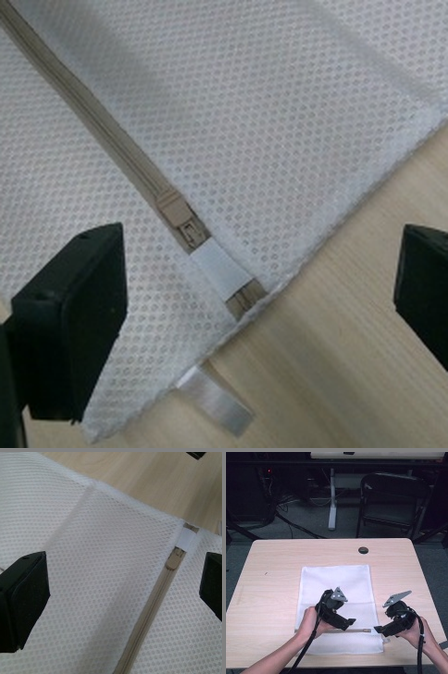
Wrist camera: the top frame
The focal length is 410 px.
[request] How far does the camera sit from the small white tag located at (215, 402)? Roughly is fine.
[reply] The small white tag located at (215, 402) sits about 16 centimeters away.
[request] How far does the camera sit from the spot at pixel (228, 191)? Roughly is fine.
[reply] The spot at pixel (228, 191) sits about 18 centimeters away.
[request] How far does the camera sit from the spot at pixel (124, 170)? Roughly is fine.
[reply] The spot at pixel (124, 170) sits about 18 centimeters away.
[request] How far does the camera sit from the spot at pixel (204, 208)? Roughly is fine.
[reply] The spot at pixel (204, 208) sits about 18 centimeters away.
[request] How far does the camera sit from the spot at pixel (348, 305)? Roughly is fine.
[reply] The spot at pixel (348, 305) sits about 16 centimeters away.
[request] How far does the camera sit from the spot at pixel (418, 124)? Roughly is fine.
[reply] The spot at pixel (418, 124) sits about 17 centimeters away.
